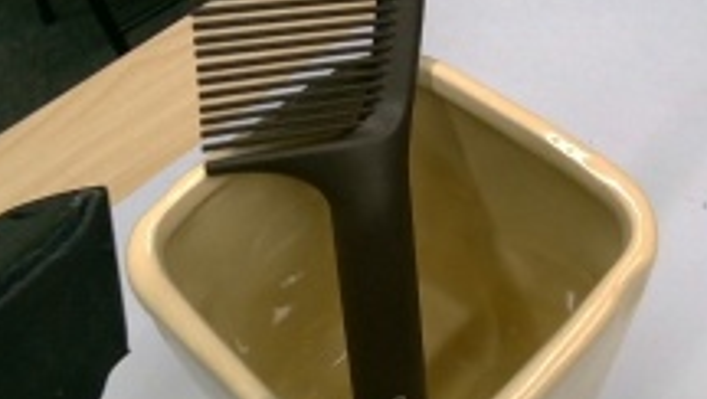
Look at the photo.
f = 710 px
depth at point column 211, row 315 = 16.2 cm
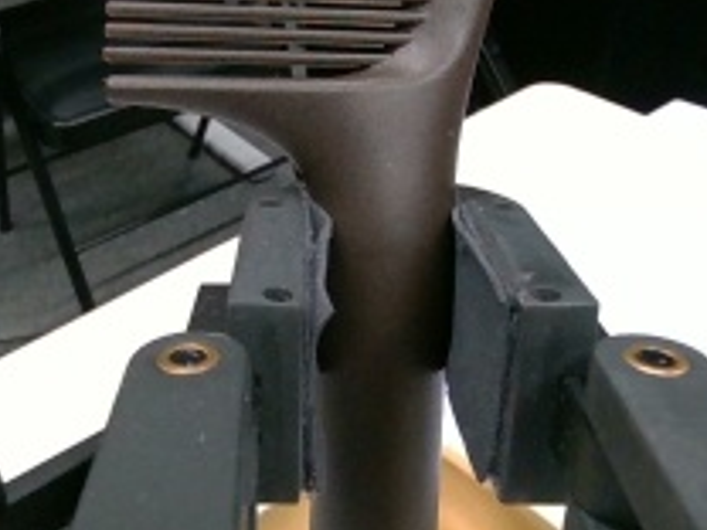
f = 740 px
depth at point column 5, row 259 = 134.5 cm
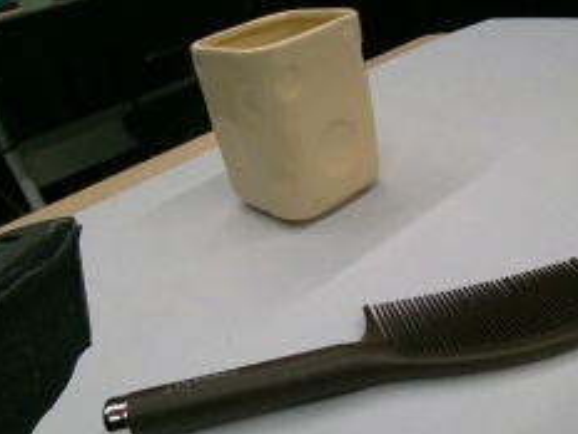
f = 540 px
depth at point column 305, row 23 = 35.0 cm
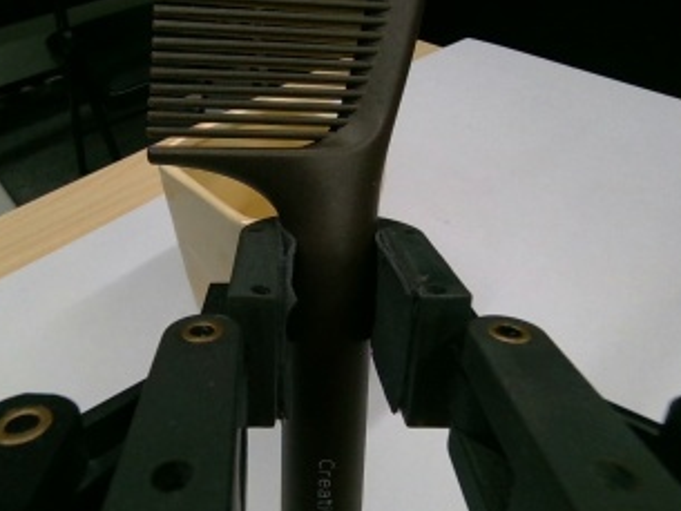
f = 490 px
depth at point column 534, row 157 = 41.4 cm
